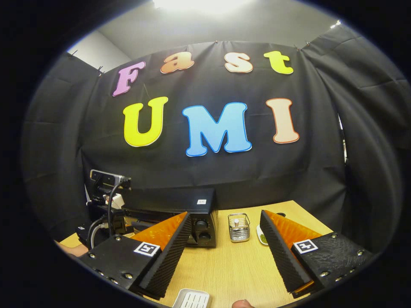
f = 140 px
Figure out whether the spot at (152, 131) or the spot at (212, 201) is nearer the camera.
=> Comparing the spot at (212, 201) and the spot at (152, 131), the smaller distance from the camera belongs to the spot at (212, 201).
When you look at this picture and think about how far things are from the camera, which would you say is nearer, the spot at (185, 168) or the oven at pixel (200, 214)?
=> Weighing the spot at (185, 168) against the oven at pixel (200, 214) for camera distance, the nearer is the oven at pixel (200, 214).
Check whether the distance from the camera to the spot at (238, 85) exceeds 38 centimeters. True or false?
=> True.
